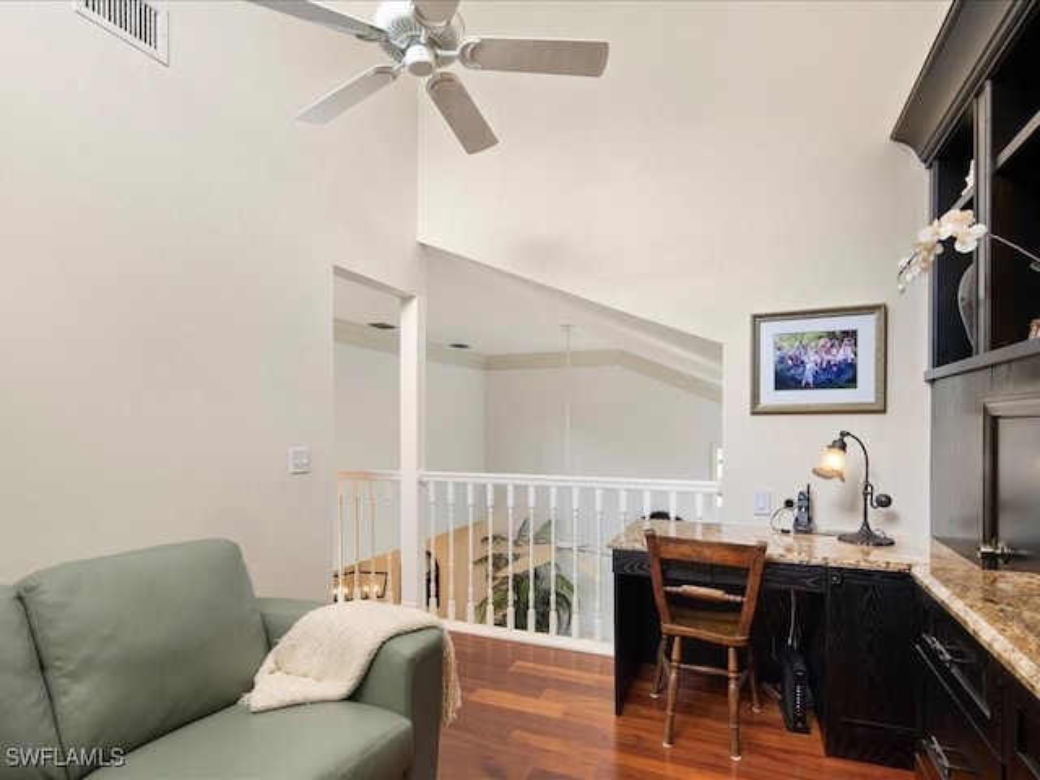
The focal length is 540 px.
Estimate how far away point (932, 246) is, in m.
1.56
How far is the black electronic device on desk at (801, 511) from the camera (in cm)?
255.3
